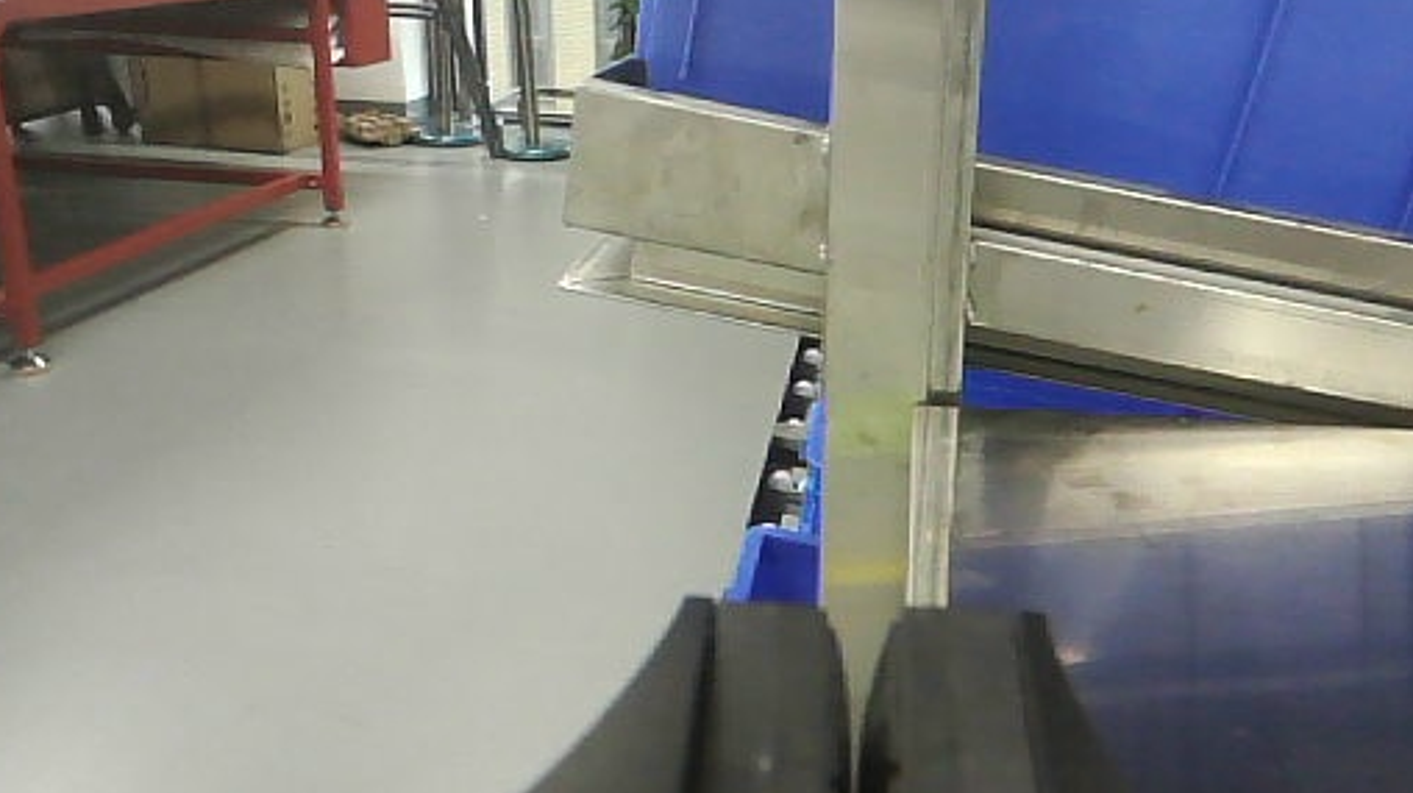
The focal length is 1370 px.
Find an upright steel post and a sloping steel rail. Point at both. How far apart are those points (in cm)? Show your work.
Upright steel post: pixel (908, 182), depth ≈ 58.9 cm
Sloping steel rail: pixel (1297, 279), depth ≈ 63.4 cm
Offset across the image ≈ 18.6 cm
Depth offset = 63.4 - 58.9 = 4.5 cm
Total distance = √(offset across the image² + depth offset²) = √(18.6² + 4.5²) = 19.1 cm
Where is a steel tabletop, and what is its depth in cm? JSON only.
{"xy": [1353, 713], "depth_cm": 38.1}
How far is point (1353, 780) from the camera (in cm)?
35.9
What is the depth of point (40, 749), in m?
1.62
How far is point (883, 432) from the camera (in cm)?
61.8
